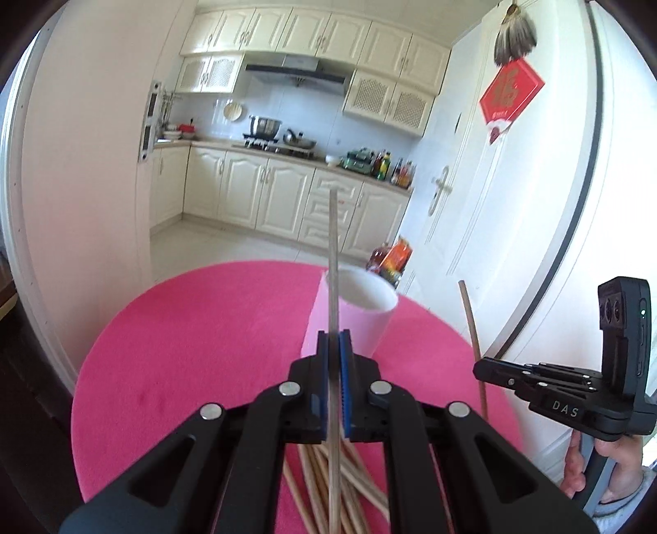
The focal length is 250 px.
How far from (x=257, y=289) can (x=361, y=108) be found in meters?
2.08

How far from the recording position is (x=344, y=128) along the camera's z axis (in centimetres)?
207.4

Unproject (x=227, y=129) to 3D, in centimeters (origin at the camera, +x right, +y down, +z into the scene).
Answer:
(-105.9, -149.0, 211.2)

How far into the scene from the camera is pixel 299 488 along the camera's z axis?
0.14 meters

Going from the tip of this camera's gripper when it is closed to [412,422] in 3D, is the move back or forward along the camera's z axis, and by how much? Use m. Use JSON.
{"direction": "back", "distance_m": 0.072}

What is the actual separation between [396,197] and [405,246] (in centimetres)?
47.7

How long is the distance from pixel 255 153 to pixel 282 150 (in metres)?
0.25

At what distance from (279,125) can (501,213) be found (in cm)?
206.9

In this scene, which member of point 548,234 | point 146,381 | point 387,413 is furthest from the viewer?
point 548,234

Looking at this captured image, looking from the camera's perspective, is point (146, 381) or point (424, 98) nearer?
point (146, 381)

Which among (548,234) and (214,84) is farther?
(214,84)

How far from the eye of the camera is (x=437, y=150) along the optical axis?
1.48 m

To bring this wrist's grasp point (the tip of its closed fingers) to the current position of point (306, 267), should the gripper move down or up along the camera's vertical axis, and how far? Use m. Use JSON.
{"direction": "up", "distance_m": 0.050}

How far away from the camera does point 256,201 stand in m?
2.00

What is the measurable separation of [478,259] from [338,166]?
65.11 inches

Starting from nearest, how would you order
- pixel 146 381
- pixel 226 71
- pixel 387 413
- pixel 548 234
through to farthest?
pixel 387 413
pixel 146 381
pixel 548 234
pixel 226 71

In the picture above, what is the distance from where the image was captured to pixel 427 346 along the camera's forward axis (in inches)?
13.76

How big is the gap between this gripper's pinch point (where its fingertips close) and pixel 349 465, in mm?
135

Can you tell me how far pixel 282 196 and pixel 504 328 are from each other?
1.88m

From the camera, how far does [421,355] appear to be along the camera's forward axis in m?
0.33

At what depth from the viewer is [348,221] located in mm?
2033

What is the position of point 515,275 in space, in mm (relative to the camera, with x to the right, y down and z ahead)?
(402, 0, 447)

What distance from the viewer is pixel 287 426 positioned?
0.209 ft

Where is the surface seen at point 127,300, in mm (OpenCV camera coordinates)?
(-393, 47, 370)

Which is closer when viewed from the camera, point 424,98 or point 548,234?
point 548,234

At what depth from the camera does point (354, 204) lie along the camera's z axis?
196.8cm

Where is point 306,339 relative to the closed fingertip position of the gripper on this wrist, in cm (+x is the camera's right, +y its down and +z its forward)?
(-2.7, 3.6, 14.3)
